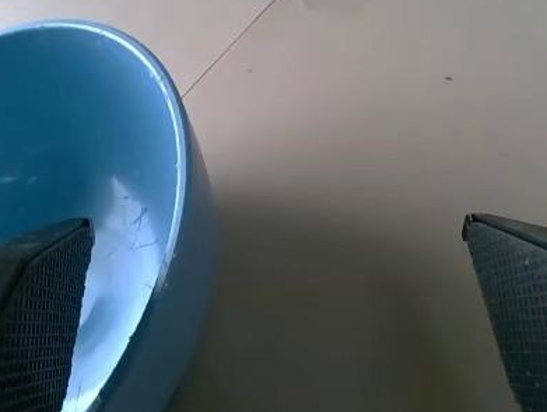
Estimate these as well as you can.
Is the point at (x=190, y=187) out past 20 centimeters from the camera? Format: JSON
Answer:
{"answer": false}
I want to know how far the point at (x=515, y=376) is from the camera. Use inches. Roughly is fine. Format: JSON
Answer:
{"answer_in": 4}
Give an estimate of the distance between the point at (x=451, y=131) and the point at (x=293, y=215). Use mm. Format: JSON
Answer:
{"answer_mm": 51}
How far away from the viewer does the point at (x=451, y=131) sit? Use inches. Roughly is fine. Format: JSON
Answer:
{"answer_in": 6}
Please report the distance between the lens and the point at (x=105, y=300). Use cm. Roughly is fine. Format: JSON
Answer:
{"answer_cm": 16}
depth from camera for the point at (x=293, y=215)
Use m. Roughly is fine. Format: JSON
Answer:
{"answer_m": 0.16}
